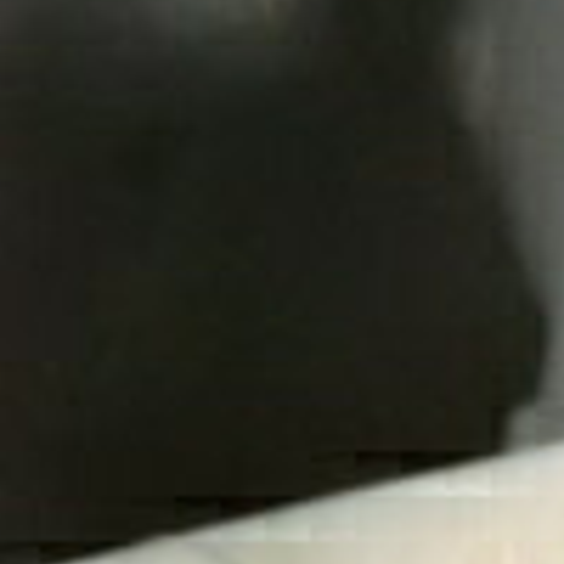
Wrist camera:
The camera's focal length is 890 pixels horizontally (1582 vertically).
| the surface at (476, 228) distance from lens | 11.3 centimeters |
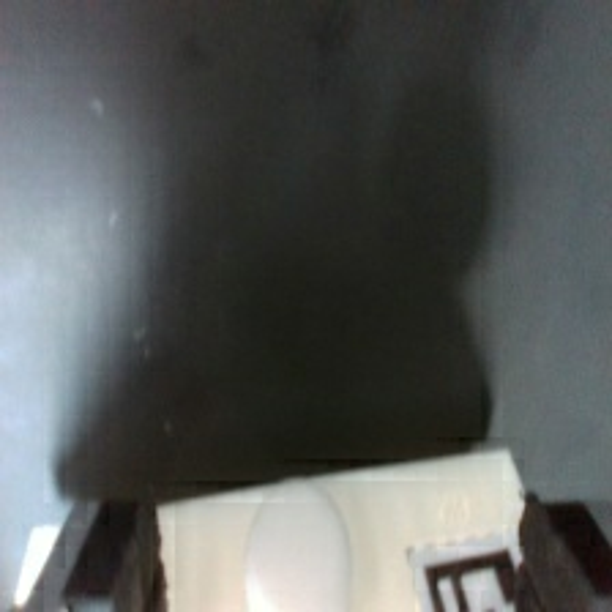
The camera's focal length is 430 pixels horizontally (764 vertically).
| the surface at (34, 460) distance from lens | 9.9 centimeters |
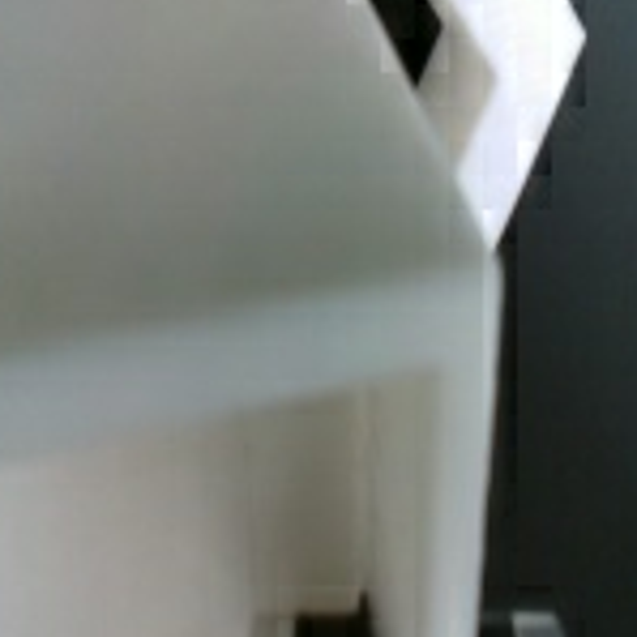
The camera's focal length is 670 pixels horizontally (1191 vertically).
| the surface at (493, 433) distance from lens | 24.2 centimeters |
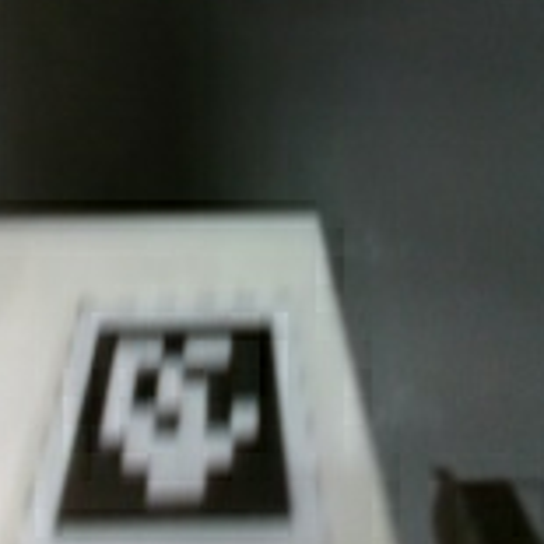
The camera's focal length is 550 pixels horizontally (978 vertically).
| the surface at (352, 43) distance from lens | 12.4 centimeters |
